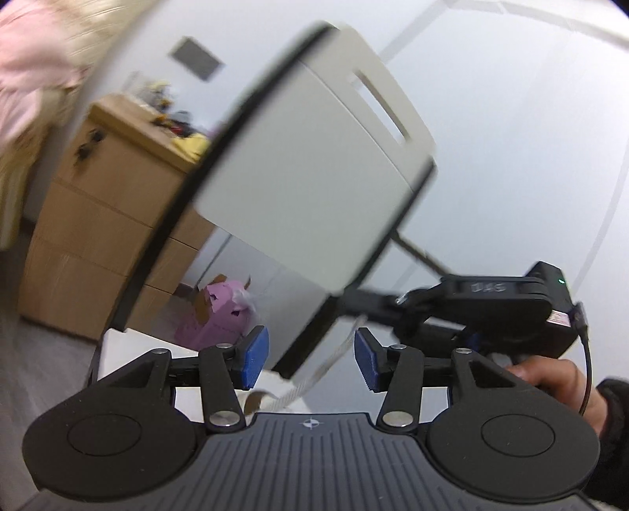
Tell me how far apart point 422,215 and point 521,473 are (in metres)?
0.760

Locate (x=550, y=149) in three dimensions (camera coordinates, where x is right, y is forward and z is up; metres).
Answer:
(0.639, 0.545, 0.303)

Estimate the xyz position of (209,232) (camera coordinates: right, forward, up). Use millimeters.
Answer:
(-240, 677, 74)

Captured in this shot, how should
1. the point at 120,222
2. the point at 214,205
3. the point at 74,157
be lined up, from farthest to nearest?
the point at 120,222, the point at 74,157, the point at 214,205

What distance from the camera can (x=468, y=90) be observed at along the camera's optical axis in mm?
759

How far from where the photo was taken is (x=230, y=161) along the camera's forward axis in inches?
12.86

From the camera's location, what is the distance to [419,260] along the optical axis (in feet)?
2.287

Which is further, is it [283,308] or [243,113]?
[283,308]

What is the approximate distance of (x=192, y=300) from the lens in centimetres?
121.1

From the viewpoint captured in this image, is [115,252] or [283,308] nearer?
[115,252]

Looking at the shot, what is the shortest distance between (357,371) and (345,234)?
393 millimetres

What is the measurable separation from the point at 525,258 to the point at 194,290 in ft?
4.027

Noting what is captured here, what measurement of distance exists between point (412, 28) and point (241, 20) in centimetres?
85.1

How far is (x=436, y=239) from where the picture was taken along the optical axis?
68.6 centimetres

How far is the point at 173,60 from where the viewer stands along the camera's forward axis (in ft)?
2.313

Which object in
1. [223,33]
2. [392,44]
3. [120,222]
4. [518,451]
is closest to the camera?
[518,451]

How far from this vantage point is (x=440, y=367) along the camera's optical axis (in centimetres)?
8.6

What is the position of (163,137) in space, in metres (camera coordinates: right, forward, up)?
(-0.330, 0.561, 0.282)

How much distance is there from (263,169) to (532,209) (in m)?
0.620

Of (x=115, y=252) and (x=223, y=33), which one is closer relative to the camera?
(x=115, y=252)

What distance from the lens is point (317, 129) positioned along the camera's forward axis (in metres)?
0.364

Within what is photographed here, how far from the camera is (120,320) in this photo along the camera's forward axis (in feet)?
1.055

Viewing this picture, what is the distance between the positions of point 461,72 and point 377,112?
74.1 centimetres
